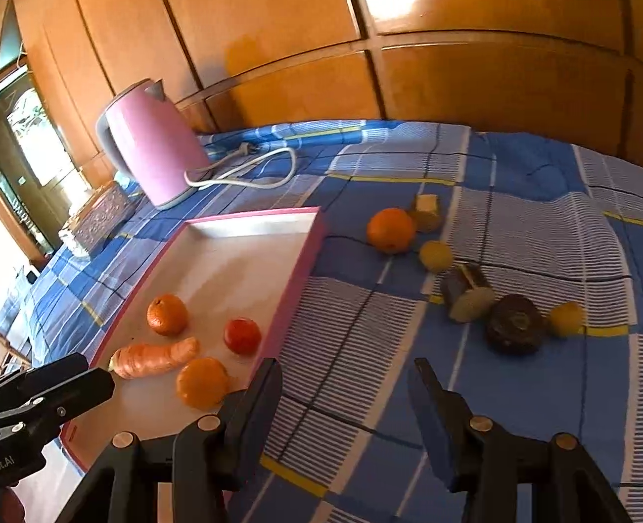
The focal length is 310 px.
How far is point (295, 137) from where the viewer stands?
0.528m

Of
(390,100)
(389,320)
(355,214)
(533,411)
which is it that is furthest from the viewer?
(390,100)

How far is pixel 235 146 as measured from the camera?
23.47 inches

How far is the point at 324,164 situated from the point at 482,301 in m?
0.306

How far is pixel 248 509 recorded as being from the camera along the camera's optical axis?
0.444 ft

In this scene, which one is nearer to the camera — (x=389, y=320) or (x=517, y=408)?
(x=517, y=408)

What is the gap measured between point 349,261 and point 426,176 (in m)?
0.148

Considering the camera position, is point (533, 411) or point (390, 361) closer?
point (533, 411)

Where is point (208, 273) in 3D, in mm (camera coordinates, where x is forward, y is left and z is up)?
(312, 122, -11)

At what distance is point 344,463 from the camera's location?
14.6cm

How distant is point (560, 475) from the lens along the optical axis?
0.137ft

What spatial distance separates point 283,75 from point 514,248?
1.508ft

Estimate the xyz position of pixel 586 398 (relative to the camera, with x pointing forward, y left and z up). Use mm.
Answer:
(120, -164, -83)

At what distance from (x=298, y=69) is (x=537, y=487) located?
0.560 m

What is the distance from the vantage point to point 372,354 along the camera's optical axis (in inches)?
7.75

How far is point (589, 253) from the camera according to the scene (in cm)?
18.4

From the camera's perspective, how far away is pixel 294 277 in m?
0.236

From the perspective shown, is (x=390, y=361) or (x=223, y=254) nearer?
(x=390, y=361)

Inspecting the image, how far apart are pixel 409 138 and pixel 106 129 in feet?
1.841

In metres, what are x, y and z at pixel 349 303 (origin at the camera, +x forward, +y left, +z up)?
(0.236, -0.022, -0.033)

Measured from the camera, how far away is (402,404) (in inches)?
6.48

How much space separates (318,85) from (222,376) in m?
0.460

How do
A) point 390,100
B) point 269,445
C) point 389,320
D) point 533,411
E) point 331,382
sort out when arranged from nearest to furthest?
point 533,411
point 269,445
point 331,382
point 389,320
point 390,100
